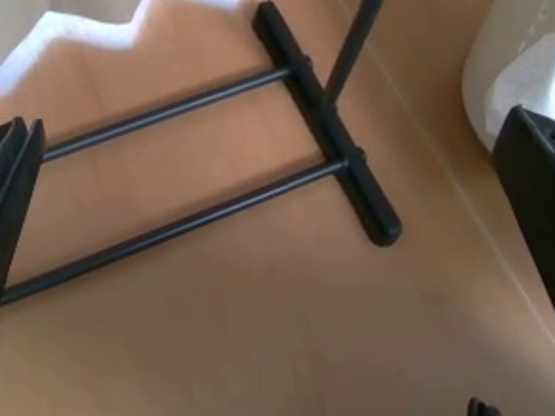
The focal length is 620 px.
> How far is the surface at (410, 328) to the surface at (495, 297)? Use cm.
Straight line: 12.5 centimeters.
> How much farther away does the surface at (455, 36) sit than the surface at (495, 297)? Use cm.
Depth difference is 16.3 centimeters.
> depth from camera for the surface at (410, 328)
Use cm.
81.4 centimeters or so.
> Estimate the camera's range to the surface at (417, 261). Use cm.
84.9 centimeters.
